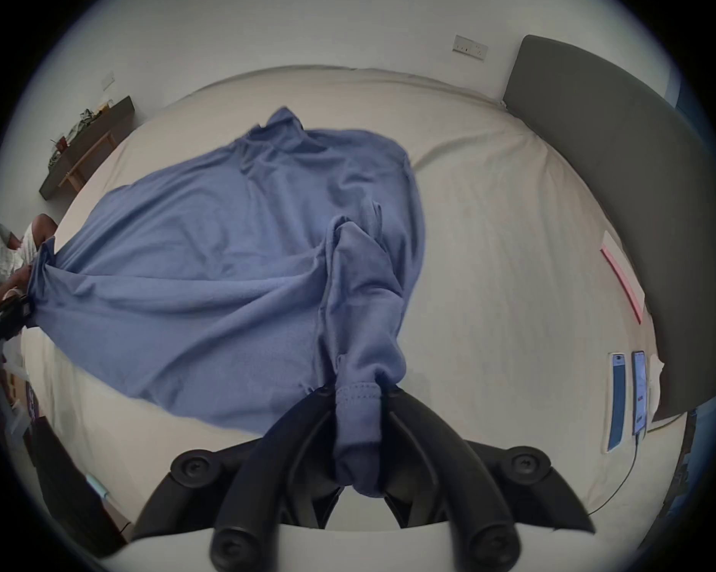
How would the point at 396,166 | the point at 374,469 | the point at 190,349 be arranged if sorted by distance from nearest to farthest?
1. the point at 374,469
2. the point at 190,349
3. the point at 396,166

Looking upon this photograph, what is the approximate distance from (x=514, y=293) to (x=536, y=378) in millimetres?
94

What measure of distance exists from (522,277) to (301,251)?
0.24 metres

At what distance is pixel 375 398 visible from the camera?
0.09 meters

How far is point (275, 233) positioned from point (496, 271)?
0.759ft

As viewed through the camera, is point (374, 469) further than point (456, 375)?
No

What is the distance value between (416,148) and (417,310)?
0.27 m

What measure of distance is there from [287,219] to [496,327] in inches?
8.88

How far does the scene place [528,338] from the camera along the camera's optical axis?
17.3 centimetres

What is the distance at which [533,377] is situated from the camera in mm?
156

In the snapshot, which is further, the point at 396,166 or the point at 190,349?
the point at 396,166

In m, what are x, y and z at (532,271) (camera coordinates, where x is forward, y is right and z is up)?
(0.209, 0.211, 0.019)

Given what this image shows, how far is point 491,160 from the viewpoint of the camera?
0.32m

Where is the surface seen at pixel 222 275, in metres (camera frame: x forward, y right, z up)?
(0.174, -0.123, 0.010)

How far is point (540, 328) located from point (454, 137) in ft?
1.23

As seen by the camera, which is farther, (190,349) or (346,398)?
(190,349)

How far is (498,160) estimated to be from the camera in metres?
0.32

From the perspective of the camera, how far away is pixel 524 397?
0.15m

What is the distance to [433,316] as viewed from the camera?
0.18m

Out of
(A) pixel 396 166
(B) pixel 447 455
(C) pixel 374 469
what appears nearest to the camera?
(B) pixel 447 455

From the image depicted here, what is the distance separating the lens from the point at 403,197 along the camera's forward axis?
0.728 ft

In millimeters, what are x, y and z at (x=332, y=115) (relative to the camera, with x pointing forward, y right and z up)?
(347, -50, 341)

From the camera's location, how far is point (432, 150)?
299 millimetres
